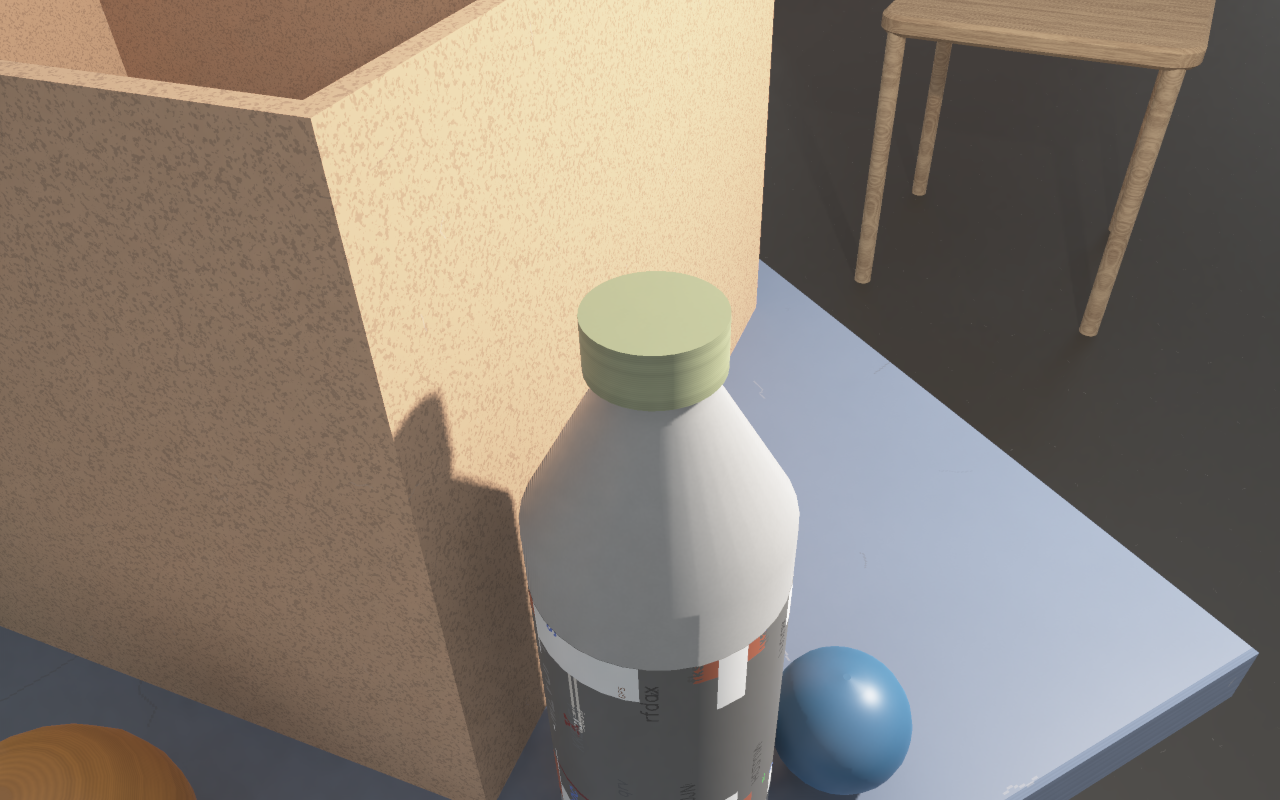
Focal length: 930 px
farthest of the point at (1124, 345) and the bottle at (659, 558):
the point at (1124, 345)
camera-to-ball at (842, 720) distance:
26.3 cm
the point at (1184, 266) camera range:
167.4 cm
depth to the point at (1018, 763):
29.3 cm
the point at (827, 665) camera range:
27.4 cm
